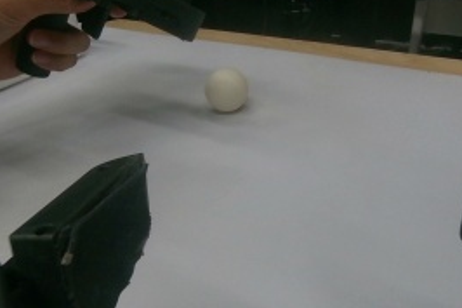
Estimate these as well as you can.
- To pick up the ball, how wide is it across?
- ~0.037m
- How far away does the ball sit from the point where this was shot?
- ~0.327m
